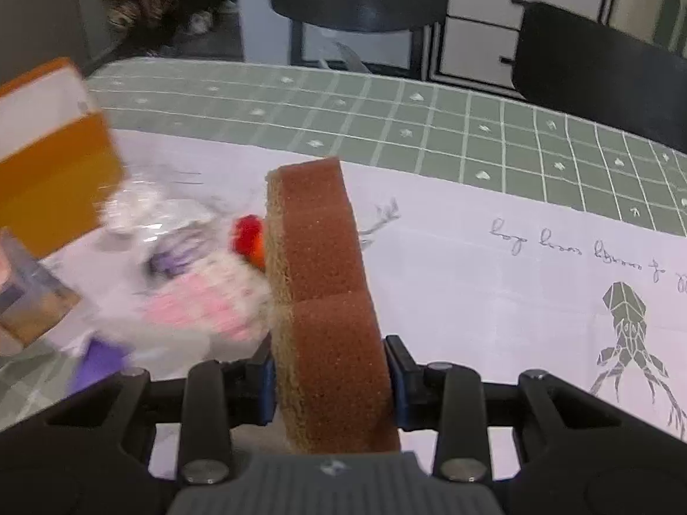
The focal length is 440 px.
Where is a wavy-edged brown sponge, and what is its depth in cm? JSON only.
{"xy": [322, 297], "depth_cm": 11.7}
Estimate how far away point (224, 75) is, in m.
0.609
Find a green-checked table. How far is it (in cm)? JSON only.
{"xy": [402, 109], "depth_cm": 53.4}
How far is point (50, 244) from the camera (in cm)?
35.9
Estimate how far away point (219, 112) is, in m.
0.537
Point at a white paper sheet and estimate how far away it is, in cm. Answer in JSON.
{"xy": [519, 291], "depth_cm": 34.1}
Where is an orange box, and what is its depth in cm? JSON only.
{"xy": [9, 191], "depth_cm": 30.0}
